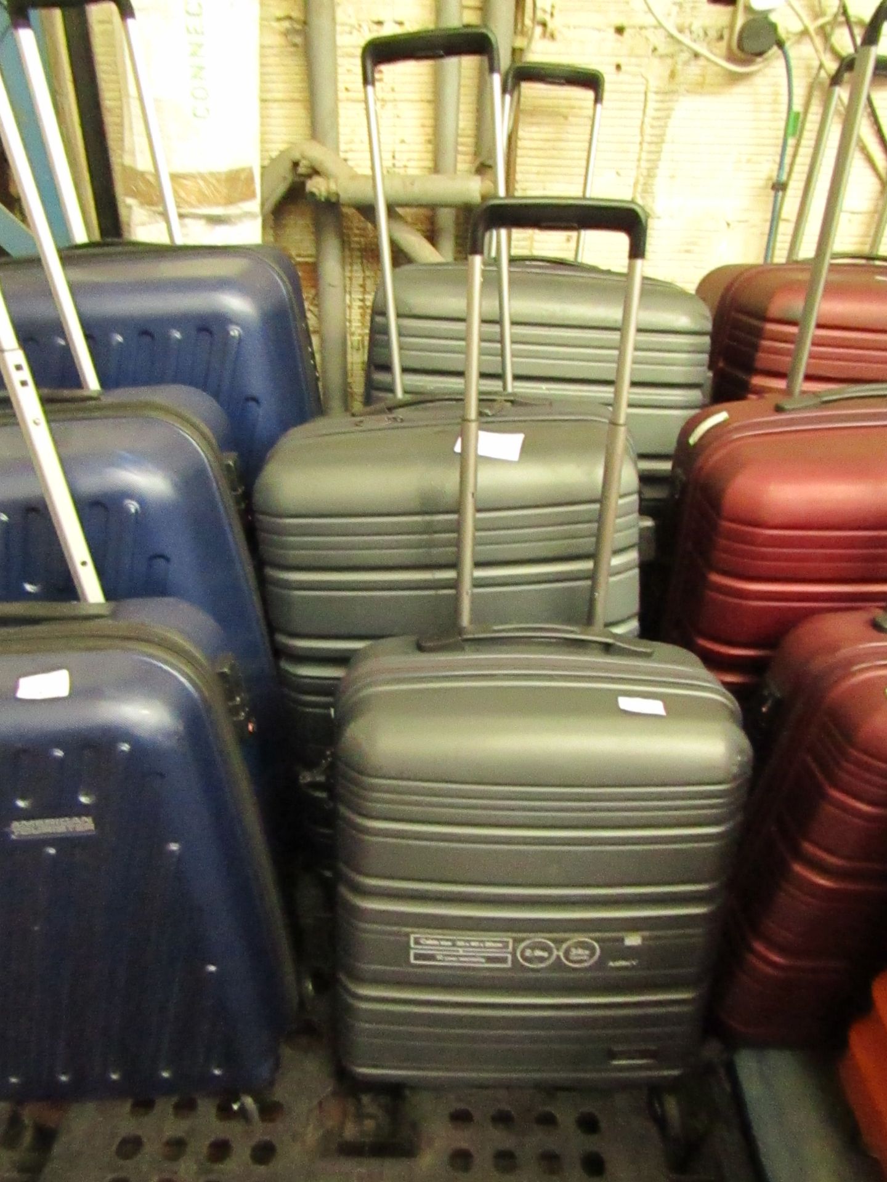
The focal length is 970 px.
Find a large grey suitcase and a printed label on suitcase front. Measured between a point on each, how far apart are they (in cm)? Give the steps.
Large grey suitcase: pixel (530, 820), depth ≈ 90.3 cm
Printed label on suitcase front: pixel (520, 952), depth ≈ 95.7 cm
Difference across the image ≈ 14.2 cm
Depth difference = 95.7 − 90.3 = 5.4 cm
Straight-line distance = √(difference across the image² + depth difference²) = √(14.2² + 5.4²) = 15.2 cm
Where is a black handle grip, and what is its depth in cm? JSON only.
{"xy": [561, 220], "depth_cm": 85.3}
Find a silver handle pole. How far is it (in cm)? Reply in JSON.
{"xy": [470, 453], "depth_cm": 91.5}
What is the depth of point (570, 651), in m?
0.955
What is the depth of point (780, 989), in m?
1.027
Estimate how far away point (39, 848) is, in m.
0.858
